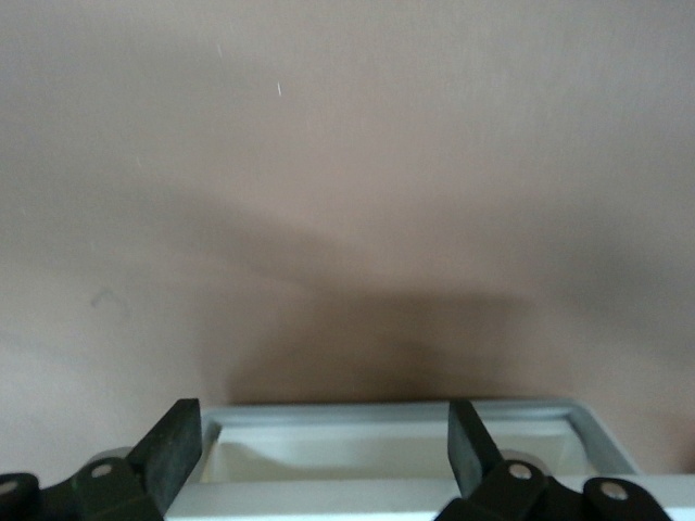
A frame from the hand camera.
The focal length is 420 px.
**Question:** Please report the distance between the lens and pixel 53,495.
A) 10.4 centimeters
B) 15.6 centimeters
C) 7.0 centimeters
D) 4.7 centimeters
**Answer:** A) 10.4 centimeters

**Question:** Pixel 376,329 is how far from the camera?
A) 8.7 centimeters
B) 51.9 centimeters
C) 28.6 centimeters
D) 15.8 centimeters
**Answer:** C) 28.6 centimeters

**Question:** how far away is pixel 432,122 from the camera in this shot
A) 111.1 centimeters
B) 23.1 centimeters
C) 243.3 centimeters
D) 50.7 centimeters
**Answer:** B) 23.1 centimeters

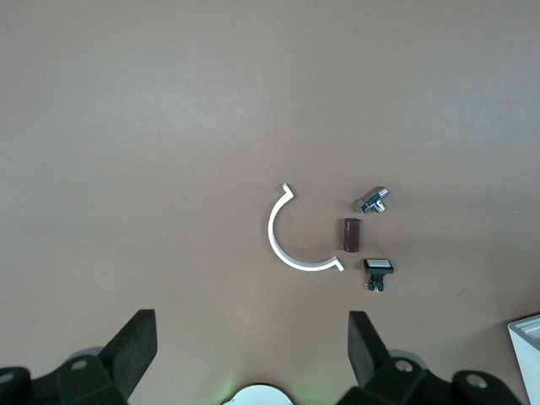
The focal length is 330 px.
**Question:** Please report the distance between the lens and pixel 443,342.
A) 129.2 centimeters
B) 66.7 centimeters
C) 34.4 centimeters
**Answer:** B) 66.7 centimeters

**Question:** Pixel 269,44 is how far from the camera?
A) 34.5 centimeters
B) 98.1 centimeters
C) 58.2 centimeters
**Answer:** C) 58.2 centimeters

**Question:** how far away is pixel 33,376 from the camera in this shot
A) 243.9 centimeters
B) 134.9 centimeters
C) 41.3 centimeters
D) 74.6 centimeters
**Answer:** D) 74.6 centimeters

